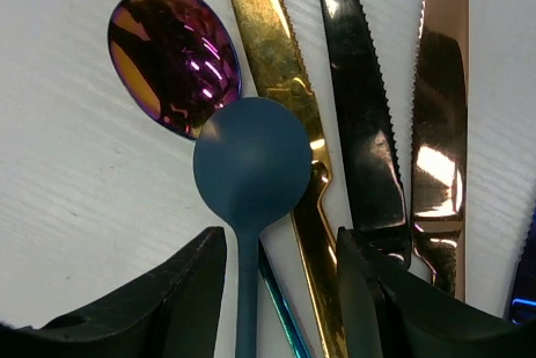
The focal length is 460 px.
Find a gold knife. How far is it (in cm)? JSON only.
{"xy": [440, 86], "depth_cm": 15.6}
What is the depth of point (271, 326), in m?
0.176
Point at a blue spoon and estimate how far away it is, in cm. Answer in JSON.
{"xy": [252, 152], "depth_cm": 14.9}
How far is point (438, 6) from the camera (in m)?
0.153
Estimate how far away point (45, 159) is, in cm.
17.1
